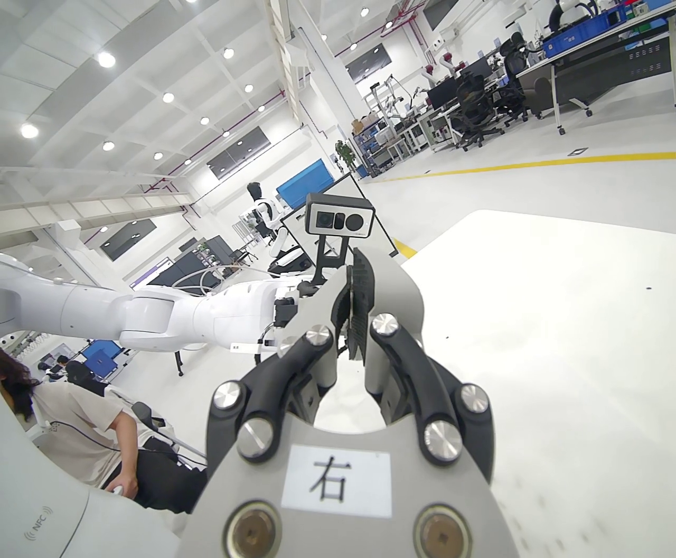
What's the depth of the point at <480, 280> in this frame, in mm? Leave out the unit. 429
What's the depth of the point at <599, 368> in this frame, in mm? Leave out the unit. 227
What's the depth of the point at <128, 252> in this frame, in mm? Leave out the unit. 5734
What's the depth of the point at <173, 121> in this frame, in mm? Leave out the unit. 4824
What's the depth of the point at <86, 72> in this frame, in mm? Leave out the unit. 2647
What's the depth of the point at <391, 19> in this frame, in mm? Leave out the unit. 5686
